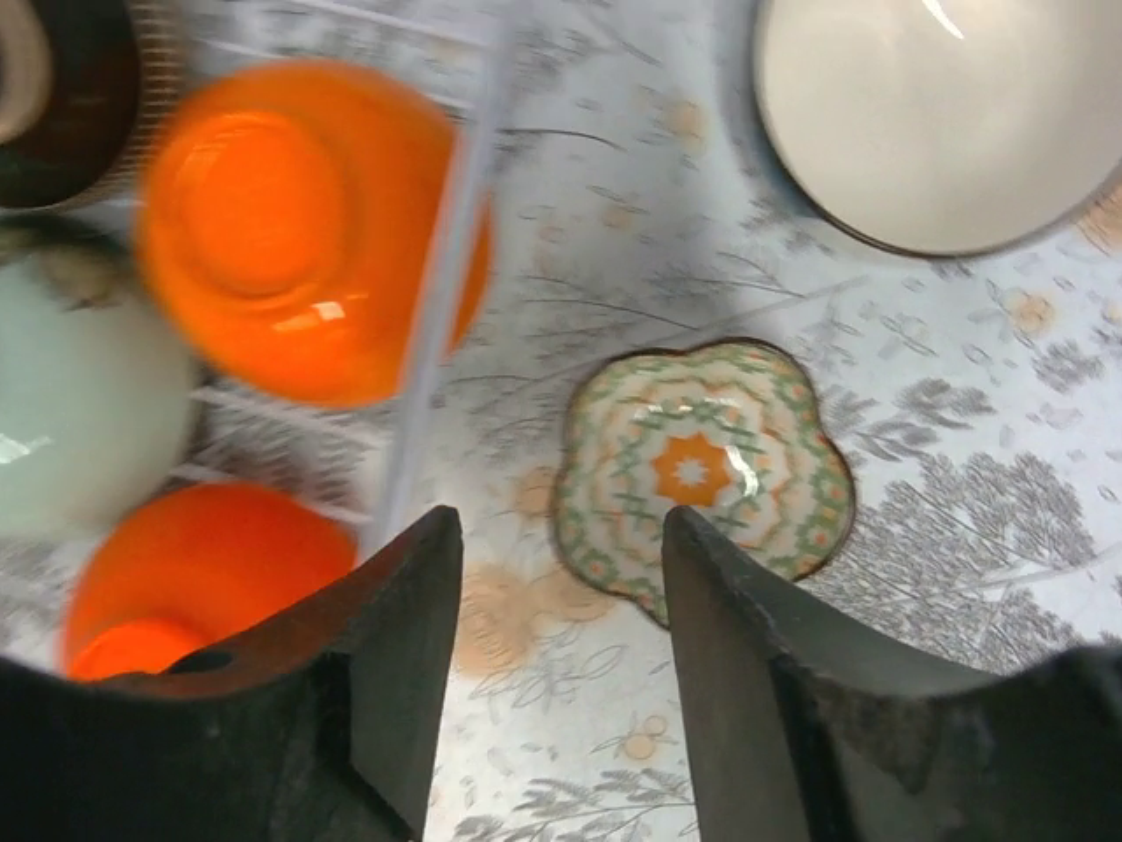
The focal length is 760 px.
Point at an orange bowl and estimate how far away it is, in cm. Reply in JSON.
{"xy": [297, 171], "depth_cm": 20.6}
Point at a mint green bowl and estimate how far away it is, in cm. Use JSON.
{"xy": [7, 367], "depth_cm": 22.1}
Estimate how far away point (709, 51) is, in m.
0.27
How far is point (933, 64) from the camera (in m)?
0.27
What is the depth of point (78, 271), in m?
0.24
